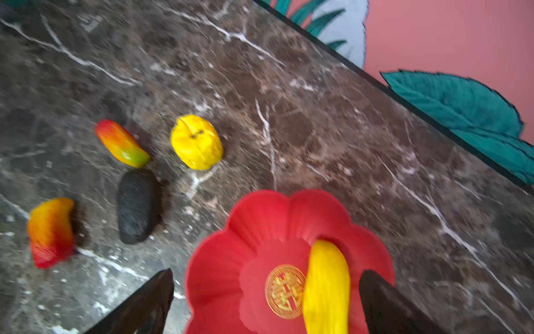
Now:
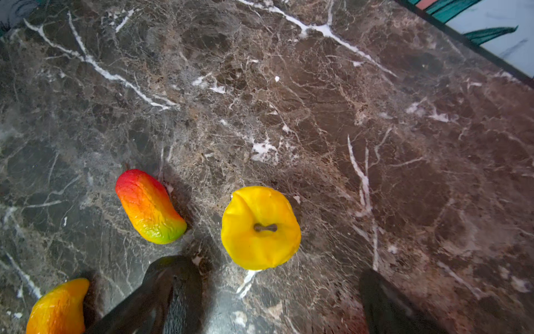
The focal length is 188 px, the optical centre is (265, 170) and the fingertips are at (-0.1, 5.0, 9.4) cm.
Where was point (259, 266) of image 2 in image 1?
[195, 156]
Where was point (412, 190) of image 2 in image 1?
[293, 127]
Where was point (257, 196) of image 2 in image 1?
[191, 118]
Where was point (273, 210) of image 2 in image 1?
[201, 124]
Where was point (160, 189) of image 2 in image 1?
[129, 134]
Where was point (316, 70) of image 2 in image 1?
[236, 61]
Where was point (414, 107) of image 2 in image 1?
[294, 82]
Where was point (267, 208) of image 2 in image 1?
[197, 123]
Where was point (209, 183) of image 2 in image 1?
[165, 131]
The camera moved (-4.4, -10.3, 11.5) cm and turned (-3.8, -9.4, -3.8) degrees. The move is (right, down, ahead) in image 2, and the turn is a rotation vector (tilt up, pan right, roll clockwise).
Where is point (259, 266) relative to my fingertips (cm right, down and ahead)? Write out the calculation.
Same point in image 1: (195, 156)
Lens distortion: small
Corrected for the turn = (195, 156) rotated by (3.8, 9.4, 3.8) degrees = (229, 141)
Shift in y = 141 - 266 = -125 px
Pixels from centre = 141 - 170 = -29 px
Depth = (focal length * move down - pixels from centre * move ahead) / shift = (188 * (-10.3) - (-29) * 11.5) / (-125) = (-1936.4 - (-333.5)) / (-125) = -1602.9 / (-125) = 12.8 cm
Right of the camera ~ -0.4 cm
Down from the camera ~ 6.2 cm
Offset = (right, down, depth) - fingertips = (-0.4, 6.2, 12.8) - (-0.1, 5.0, 9.4) = (-0.3, 1.2, 3.4) cm
Is that point where the fingertips would close? no
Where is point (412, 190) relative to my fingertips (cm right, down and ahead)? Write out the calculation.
Same point in image 1: (293, 127)
Lens distortion: small
Corrected for the turn = (293, 127) rotated by (3.8, 9.4, 3.8) degrees = (330, 115)
Shift in x = 330 - 412 = -82 px
Pixels from centre = 330 - 265 = 65 px
Depth = (focal length * move right - pixels from centre * move ahead) / shift = (188 * (-4.4) - 65 * 11.5) / (-82) = (-827.2 - 747.5) / (-82) = -1574.7 / (-82) = 19.2 cm
Right of the camera ~ 15.1 cm
Down from the camera ~ 1.9 cm
Offset = (right, down, depth) - fingertips = (15.1, 1.9, 19.2) - (-0.1, 5.0, 9.4) = (15.2, -3.1, 9.8) cm
Is that point where the fingertips would close? no
